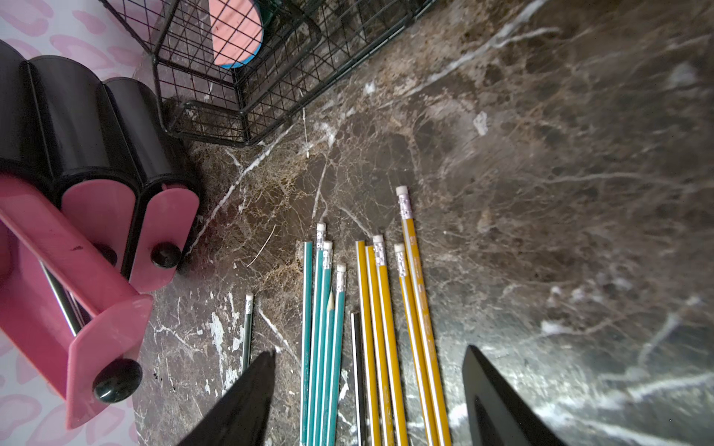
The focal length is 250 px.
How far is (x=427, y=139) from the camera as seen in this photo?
150 millimetres

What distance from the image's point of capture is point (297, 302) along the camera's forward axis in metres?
0.226

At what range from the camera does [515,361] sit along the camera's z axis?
0.130m

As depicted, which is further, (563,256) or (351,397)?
(351,397)

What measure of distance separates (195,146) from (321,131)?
221 millimetres

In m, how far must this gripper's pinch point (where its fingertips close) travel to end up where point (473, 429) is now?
0.046

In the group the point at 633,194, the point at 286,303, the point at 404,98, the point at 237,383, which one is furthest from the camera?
the point at 286,303

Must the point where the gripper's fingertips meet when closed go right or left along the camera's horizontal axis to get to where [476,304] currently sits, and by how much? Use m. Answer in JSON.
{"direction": "right", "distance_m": 0.064}

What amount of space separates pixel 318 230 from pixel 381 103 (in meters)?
0.097

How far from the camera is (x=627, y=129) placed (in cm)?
10.3

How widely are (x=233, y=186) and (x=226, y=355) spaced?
194mm

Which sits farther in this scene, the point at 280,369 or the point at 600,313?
the point at 280,369

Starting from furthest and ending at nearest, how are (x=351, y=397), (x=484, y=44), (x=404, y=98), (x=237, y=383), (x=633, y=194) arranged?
(x=351, y=397) → (x=404, y=98) → (x=484, y=44) → (x=633, y=194) → (x=237, y=383)

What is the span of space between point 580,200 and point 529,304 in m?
0.051

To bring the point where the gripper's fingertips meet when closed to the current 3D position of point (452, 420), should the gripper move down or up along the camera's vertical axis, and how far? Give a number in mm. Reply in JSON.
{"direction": "down", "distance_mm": 61}

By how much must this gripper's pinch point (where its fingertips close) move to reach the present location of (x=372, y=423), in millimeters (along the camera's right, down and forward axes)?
(8, 83, 85)

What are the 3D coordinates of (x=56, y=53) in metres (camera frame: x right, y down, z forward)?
(-0.502, -0.269, 0.422)

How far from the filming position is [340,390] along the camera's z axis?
0.203m

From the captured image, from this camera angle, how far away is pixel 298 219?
0.220 meters

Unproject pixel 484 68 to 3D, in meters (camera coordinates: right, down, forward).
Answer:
(0.069, -0.076, 0.131)

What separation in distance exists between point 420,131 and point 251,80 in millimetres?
185

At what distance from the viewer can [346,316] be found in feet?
0.642

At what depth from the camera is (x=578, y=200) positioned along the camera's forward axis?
11.3 cm

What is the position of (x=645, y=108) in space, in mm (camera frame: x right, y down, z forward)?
(117, -43, 100)

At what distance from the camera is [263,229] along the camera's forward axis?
25.0cm

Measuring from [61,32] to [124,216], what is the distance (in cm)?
37.2
